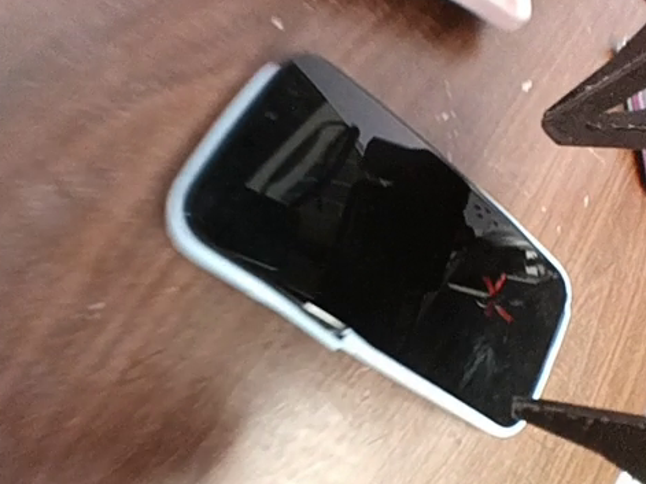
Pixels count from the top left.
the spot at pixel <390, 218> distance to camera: 15.3 cm.
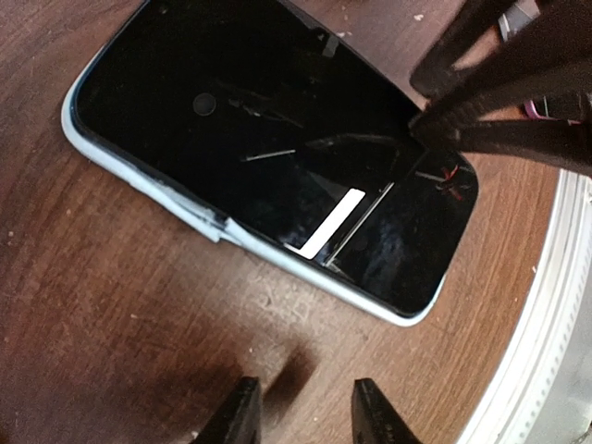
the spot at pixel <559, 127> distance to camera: 7.8 cm.
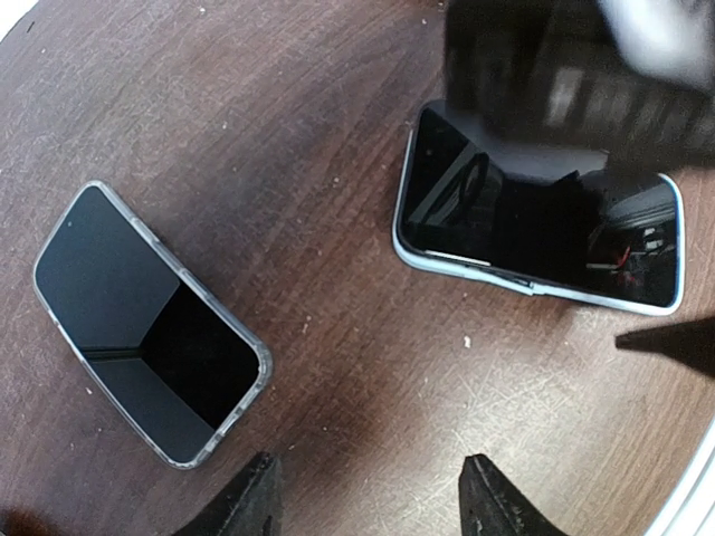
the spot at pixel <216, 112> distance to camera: 18.0 cm.
